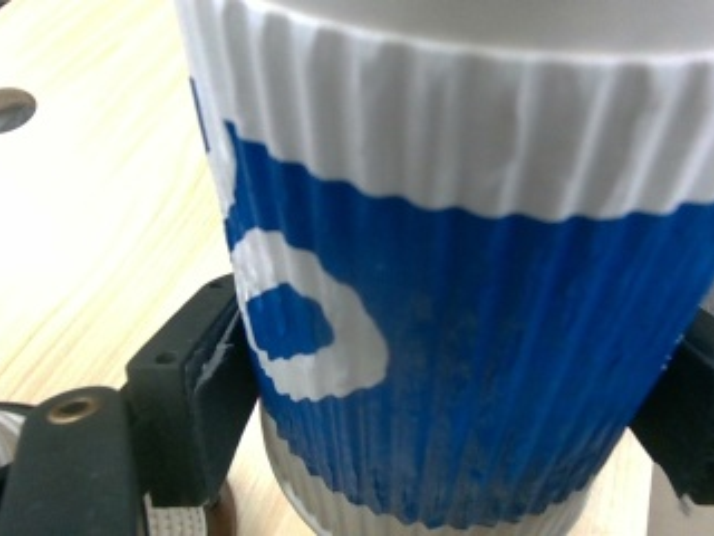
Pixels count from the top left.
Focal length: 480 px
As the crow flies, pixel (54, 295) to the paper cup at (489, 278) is 334 mm.
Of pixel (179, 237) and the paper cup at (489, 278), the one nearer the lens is the paper cup at (489, 278).
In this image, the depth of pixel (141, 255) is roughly 327 mm.
